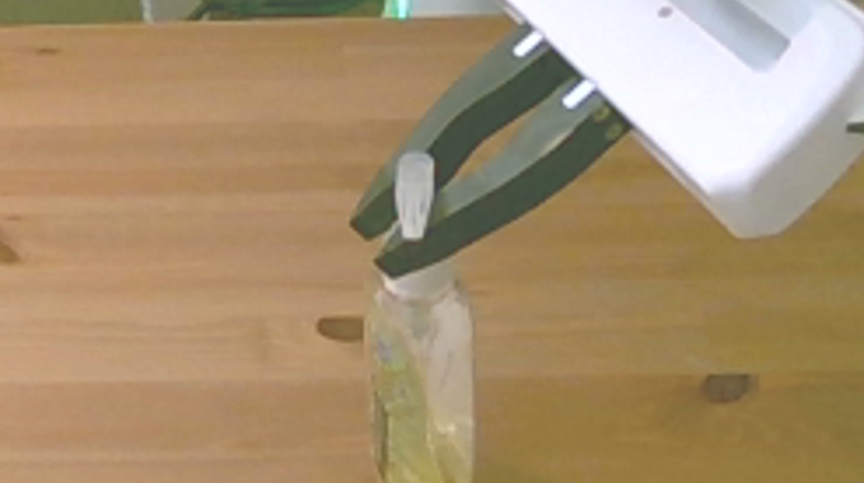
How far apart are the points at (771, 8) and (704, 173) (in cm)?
6.3
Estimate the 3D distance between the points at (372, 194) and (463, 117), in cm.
4.5
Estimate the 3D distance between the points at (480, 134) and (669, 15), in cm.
8.4
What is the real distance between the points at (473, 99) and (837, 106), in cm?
13.7
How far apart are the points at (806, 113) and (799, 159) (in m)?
0.014
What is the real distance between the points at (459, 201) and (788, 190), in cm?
11.5
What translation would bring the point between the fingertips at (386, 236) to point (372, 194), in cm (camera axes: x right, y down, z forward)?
-0.5, -1.6, 0.1
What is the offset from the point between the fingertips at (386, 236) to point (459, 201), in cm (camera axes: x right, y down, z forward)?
2.5, -1.5, -2.4
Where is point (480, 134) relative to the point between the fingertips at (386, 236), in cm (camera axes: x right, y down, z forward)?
3.6, -3.8, -0.1
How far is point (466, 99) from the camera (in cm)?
52.0
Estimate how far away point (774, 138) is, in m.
0.426
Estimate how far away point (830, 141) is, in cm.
42.8
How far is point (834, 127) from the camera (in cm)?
42.6
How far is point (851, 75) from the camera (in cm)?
42.3
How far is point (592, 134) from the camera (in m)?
0.486
